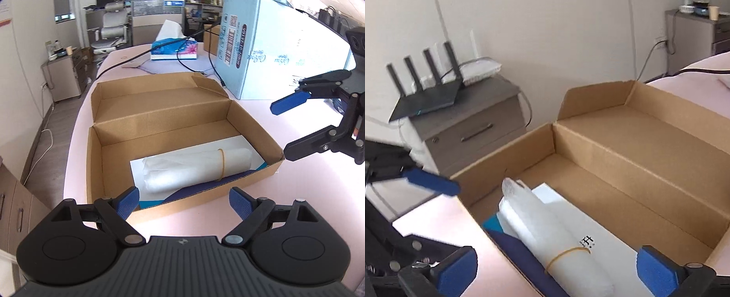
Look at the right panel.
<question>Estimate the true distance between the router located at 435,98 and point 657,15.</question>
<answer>Roughly 1718 mm</answer>
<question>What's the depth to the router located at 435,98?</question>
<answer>Roughly 1023 mm</answer>
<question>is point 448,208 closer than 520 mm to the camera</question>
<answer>Yes</answer>
